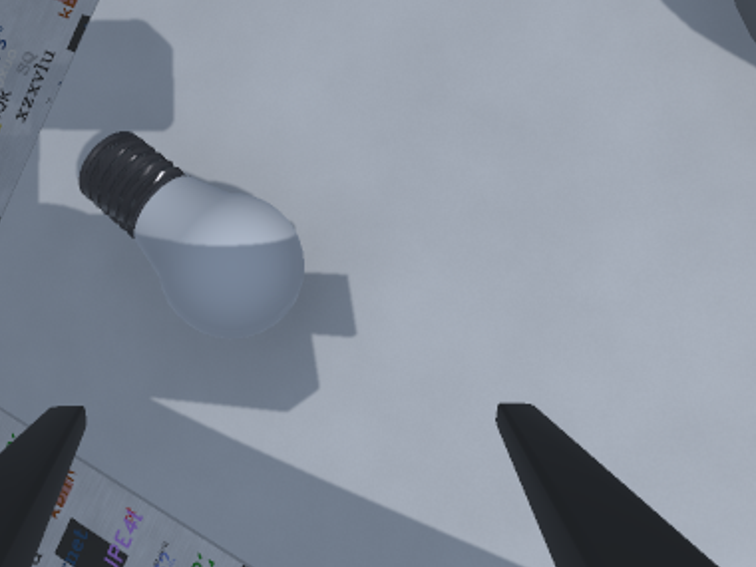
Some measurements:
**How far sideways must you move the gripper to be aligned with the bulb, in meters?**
0.024 m to the left

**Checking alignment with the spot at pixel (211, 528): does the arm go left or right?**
Left

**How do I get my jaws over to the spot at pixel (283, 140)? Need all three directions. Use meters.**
0.002 m to the left; 0.009 m up; 0.142 m forward

